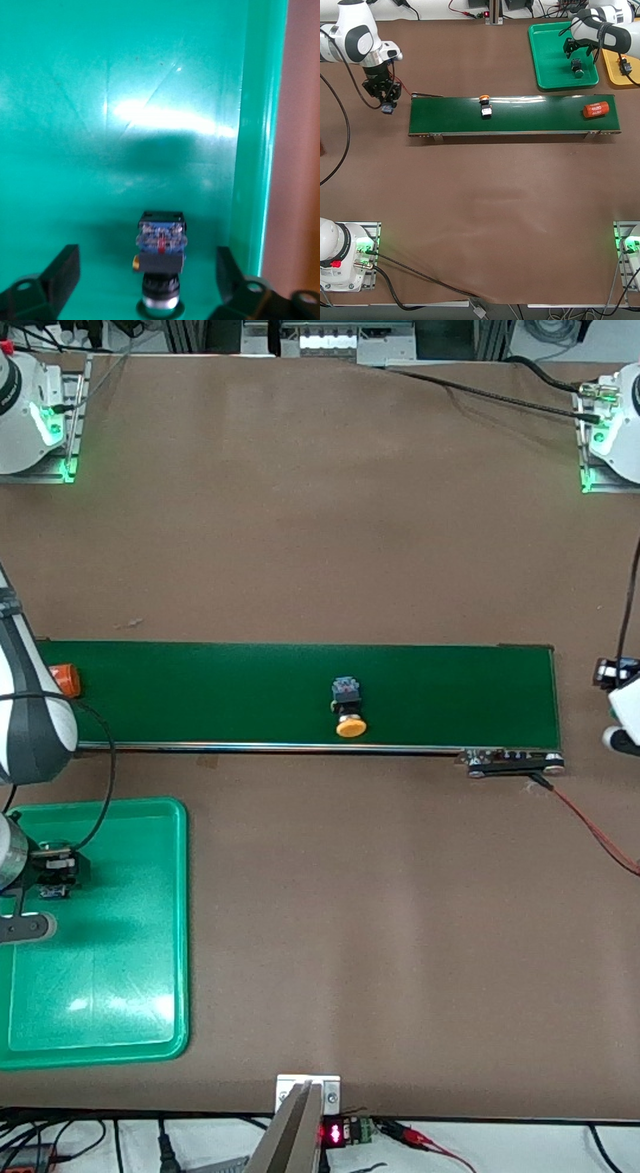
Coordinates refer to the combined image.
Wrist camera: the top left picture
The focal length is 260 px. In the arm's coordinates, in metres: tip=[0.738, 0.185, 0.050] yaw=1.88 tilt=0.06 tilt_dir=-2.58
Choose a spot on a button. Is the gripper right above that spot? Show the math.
Button: at (161, 254)
Where the gripper would land: (152, 241)
Offset right in the picture ≈ 0.005 m
Offset up in the picture ≈ -0.010 m
Picture right, in the arm's axes = (cos(yaw), sin(yaw)) = (cos(1.88), sin(1.88)) = (-0.304, 0.953)
Picture up, in the arm's axes = (-sin(yaw), cos(yaw)) = (-0.953, -0.304)
Move = offset right * picture right + offset up * picture up = 0.005 * (-0.304, 0.953) + (-0.010) * (-0.953, -0.304) = (0.008, 0.008) m
New position = tip + move = (0.738, 0.185) + (0.008, 0.008) = (0.746, 0.193) m
Length of the move = sqrt(0.008^2 + 0.008^2) = 0.011 m
Lined up (within 0.02 m)? 0.011 < 0.02, so yes
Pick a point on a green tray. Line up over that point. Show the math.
Green tray: at (85, 133)
Where the gripper would land: (152, 241)
Offset right in the picture ≈ -0.054 m
Offset up in the picture ≈ 0.079 m
Picture right, in the arm's axes = (cos(yaw), sin(yaw)) = (cos(1.88), sin(1.88)) = (-0.304, 0.953)
Picture up, in the arm's axes = (-sin(yaw), cos(yaw)) = (-0.953, -0.304)
Move = offset right * picture right + offset up * picture up = -0.054 * (-0.304, 0.953) + 0.079 * (-0.953, -0.304) = (-0.059, -0.075) m
New position = tip + move = (0.738, 0.185) + (-0.059, -0.075) = (0.679, 0.110) m
Length of the move = sqrt((-0.059)^2 + (-0.075)^2) = 0.095 m
Lined up before moving (within 0.02 m)? 0.095 >= 0.02, so no
